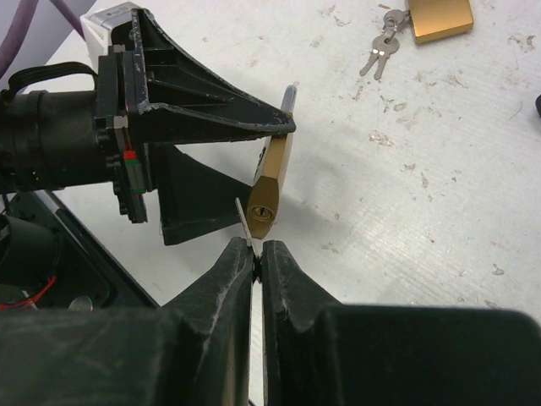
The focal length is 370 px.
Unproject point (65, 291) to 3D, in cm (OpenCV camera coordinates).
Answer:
(-20.1, 8.6, 35.4)

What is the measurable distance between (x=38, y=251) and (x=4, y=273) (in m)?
0.033

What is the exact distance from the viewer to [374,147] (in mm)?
303

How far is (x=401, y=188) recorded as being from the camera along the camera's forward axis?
28.5 cm

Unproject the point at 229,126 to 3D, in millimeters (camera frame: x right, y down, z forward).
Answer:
(-21, -38, 184)

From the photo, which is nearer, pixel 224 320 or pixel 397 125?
pixel 224 320

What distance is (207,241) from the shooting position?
0.330m

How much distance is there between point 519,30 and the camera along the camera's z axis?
0.966 ft

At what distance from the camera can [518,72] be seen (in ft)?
0.930

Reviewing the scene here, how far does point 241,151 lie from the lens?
0.347 metres

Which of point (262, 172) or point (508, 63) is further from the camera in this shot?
point (508, 63)

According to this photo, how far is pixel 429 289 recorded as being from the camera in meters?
0.256

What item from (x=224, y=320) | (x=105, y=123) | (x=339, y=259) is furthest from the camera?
(x=339, y=259)

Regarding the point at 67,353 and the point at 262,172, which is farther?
the point at 262,172

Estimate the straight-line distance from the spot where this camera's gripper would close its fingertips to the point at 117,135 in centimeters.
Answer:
9.1

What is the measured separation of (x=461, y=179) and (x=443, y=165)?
17mm

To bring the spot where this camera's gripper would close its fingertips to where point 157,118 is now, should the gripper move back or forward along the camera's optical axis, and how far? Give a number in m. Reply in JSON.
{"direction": "forward", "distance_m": 0.020}

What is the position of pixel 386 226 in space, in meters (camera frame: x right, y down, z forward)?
(0.088, 0.018, 0.280)

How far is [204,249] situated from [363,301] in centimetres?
14.4

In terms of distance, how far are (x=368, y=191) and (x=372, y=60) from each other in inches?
4.93

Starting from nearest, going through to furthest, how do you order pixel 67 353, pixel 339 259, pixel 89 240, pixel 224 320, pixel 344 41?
pixel 67 353 < pixel 224 320 < pixel 339 259 < pixel 344 41 < pixel 89 240

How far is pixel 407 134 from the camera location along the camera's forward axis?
0.298 m

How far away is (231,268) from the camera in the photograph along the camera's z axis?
4.23 inches

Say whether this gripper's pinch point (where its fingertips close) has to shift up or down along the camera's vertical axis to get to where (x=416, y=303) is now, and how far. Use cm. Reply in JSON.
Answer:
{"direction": "down", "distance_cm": 5.2}

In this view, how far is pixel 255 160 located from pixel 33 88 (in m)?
0.373

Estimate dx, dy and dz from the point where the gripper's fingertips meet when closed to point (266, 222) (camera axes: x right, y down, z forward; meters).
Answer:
(0.003, -0.007, 0.056)

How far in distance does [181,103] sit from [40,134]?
3.14 inches
